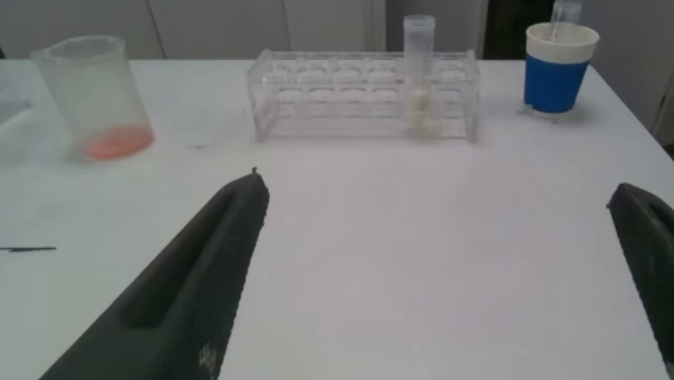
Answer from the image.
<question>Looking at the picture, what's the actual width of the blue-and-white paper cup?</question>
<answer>Around 2.5 inches</answer>
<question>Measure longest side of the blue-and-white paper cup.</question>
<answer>Around 3.8 inches</answer>
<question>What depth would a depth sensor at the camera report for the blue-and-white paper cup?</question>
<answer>Around 18.9 inches</answer>
